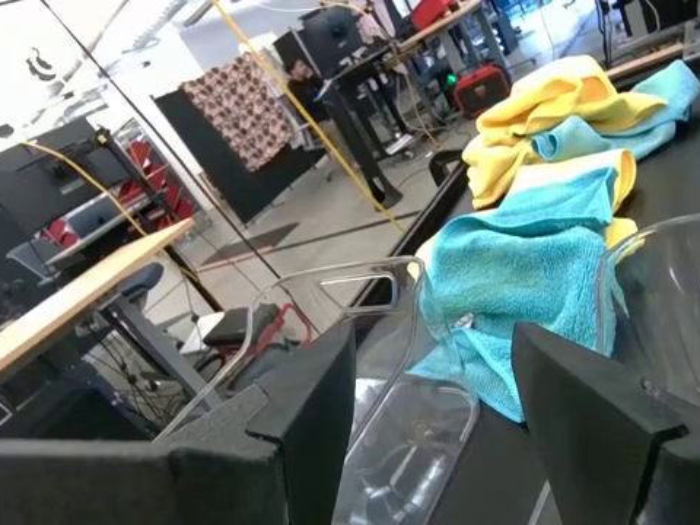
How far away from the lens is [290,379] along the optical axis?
0.076 meters

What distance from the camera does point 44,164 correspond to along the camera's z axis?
243.9cm

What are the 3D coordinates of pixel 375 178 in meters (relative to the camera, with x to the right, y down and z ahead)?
(0.207, -0.648, 3.671)

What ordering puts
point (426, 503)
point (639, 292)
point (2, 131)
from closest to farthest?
point (426, 503) → point (639, 292) → point (2, 131)

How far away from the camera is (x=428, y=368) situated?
13.62 inches

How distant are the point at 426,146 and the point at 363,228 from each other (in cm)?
139.8

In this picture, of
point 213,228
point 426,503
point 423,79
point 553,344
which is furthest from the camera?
point 213,228

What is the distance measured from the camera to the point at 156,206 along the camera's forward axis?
266.8 centimetres

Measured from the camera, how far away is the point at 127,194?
259.3cm

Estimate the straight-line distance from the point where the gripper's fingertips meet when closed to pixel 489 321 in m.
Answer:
0.230

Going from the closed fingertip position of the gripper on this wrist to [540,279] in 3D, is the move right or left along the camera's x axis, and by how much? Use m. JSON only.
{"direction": "right", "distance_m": 0.109}

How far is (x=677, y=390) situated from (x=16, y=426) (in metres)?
2.514

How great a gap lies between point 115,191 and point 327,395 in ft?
9.123

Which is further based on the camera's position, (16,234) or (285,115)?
(285,115)

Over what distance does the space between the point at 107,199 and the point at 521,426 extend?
2684 millimetres

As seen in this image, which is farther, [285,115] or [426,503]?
[285,115]

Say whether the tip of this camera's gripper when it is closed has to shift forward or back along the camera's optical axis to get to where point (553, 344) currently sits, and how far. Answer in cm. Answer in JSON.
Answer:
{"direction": "back", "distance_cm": 2.1}

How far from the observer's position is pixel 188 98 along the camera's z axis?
17.303ft

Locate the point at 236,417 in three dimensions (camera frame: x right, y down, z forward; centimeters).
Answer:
(-1.5, 2.1, 6.5)

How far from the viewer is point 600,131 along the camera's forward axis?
1.642 ft

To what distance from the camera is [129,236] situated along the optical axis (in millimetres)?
2595

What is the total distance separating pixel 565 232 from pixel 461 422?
0.146 meters

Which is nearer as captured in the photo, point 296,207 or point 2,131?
point 2,131

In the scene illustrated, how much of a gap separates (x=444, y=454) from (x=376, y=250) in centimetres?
273.7

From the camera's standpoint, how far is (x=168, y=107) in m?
5.150

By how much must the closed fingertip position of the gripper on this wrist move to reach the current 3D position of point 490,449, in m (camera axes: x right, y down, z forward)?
(0.063, 0.091, 0.163)

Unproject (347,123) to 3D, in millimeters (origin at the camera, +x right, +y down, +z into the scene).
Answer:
(-7, -1042, 3566)
